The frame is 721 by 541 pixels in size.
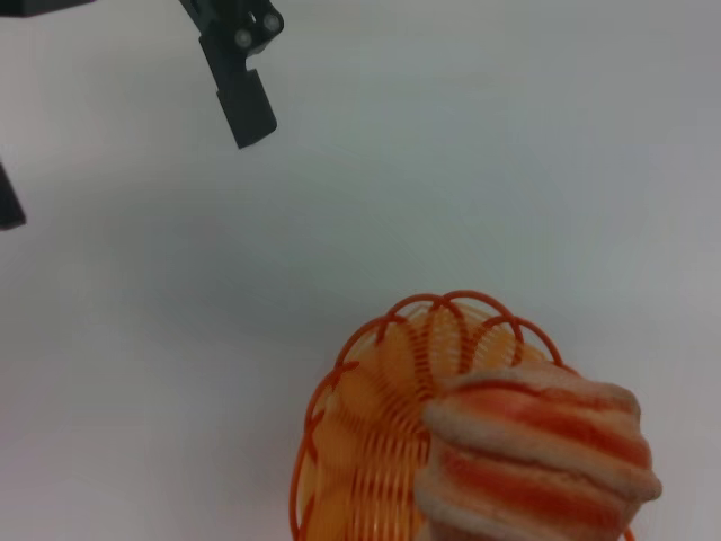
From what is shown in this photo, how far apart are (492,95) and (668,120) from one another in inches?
4.40

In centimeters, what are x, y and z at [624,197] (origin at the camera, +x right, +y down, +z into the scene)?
(14.7, -4.3, 39.3)

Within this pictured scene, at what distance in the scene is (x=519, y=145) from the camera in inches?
15.62

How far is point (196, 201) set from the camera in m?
0.35

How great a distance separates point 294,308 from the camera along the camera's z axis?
33.3cm

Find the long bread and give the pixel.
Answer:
(540,458)

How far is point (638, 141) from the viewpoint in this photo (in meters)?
0.41

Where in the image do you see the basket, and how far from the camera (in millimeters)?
(371, 450), 292 millimeters

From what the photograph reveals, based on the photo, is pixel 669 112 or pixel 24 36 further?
pixel 669 112

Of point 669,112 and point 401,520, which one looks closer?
point 401,520

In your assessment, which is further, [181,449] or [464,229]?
[464,229]

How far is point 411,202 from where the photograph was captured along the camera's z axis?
1.210 ft

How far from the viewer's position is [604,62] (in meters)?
0.43

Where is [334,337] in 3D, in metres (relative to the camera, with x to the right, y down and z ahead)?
(-0.016, 0.032, 0.329)

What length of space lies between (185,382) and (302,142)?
145 millimetres

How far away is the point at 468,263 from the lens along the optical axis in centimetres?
35.9

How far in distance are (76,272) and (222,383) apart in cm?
8.8

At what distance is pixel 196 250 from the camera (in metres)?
0.34

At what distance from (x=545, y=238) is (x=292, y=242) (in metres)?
0.14
